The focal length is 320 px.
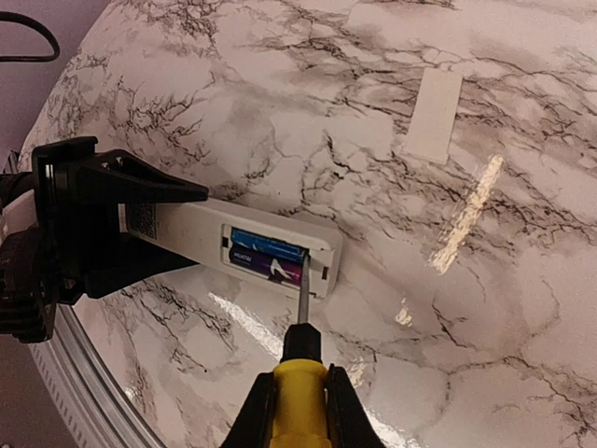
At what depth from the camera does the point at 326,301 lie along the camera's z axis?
169 mm

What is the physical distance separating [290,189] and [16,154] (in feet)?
1.974

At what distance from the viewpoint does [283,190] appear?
0.193 meters

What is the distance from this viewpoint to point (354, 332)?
16.0cm

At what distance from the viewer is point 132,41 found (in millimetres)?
322

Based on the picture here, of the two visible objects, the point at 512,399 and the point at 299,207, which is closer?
the point at 512,399

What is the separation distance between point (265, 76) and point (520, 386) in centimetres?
25.3

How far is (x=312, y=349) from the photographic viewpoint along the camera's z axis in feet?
0.323

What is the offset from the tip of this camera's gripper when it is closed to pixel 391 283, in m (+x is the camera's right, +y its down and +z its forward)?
(0.049, -0.020, 0.064)

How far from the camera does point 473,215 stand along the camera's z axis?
14.7 centimetres

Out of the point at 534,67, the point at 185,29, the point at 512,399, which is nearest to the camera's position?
the point at 512,399

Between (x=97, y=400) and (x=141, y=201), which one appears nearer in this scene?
(x=141, y=201)

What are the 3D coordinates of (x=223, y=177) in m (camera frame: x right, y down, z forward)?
(-0.046, -0.030, 0.214)

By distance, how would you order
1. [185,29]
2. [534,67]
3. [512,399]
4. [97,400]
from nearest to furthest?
1. [512,399]
2. [534,67]
3. [97,400]
4. [185,29]

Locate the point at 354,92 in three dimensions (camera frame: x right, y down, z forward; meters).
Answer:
(0.039, -0.080, 0.187)

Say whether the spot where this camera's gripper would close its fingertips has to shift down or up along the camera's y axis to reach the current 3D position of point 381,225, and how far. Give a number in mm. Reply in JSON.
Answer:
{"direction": "up", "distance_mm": 49}

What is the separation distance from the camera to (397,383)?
0.476ft

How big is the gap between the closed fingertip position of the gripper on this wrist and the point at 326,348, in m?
0.074

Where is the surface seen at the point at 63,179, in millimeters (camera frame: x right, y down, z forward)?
(-123, -23, 143)

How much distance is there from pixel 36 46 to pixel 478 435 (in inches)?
29.71

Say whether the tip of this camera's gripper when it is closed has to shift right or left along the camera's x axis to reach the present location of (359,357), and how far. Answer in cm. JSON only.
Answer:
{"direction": "right", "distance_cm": 3.4}

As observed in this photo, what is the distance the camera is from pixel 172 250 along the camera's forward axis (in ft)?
0.620

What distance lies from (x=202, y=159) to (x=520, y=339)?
229 mm

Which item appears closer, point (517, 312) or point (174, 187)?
point (517, 312)

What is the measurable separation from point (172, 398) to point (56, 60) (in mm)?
579

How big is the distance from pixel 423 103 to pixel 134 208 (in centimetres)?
19.1

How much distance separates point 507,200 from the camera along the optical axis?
0.459 feet
